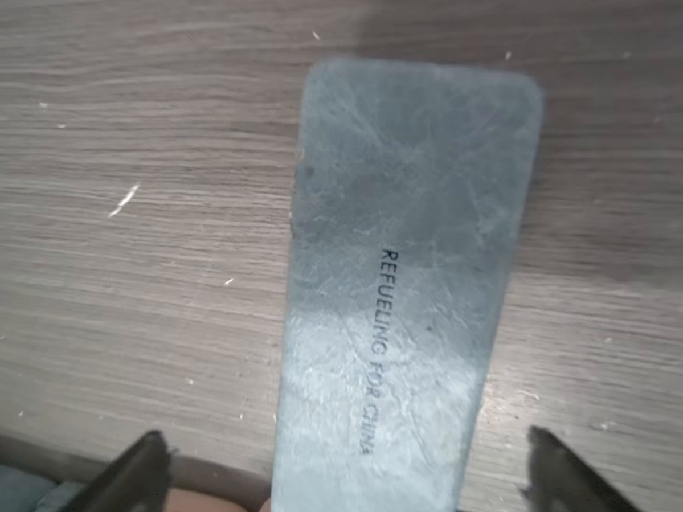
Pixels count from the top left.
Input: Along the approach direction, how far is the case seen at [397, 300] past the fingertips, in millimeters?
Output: 20 mm.
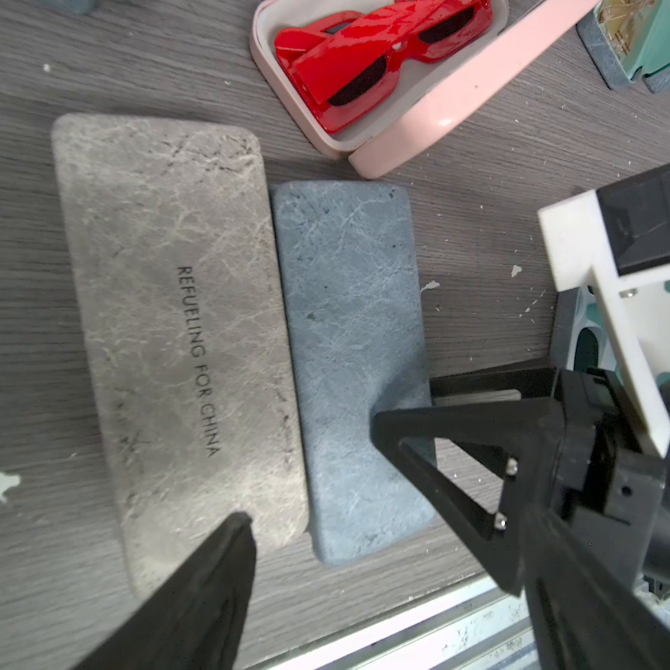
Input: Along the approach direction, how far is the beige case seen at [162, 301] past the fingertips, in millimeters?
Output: 54 mm.
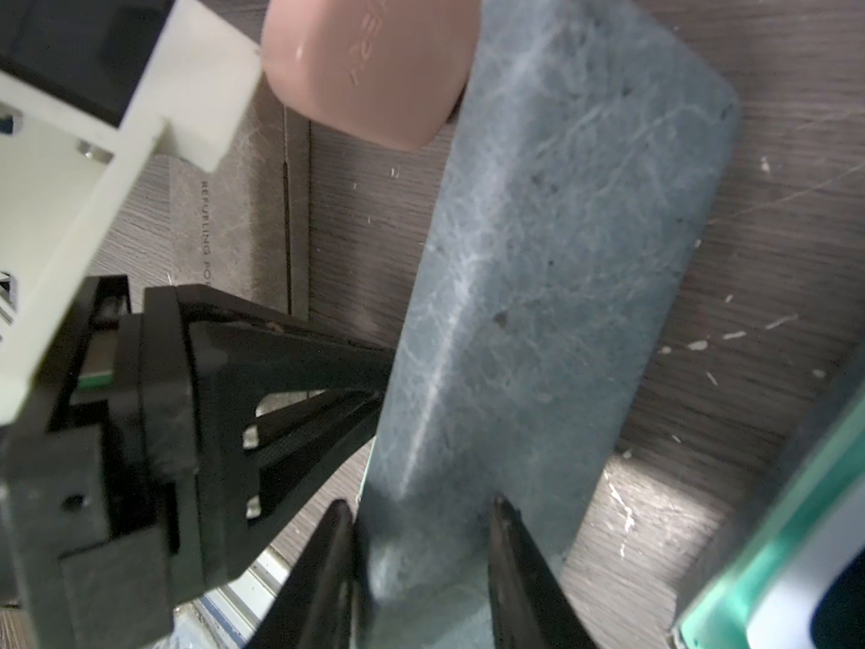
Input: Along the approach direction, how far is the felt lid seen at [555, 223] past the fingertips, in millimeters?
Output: 8 mm.
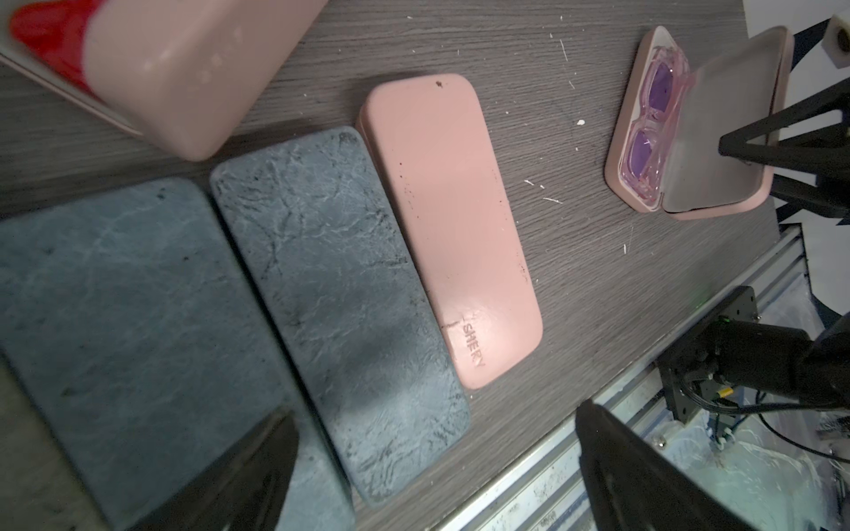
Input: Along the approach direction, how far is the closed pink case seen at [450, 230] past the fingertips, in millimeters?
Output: 85 mm.
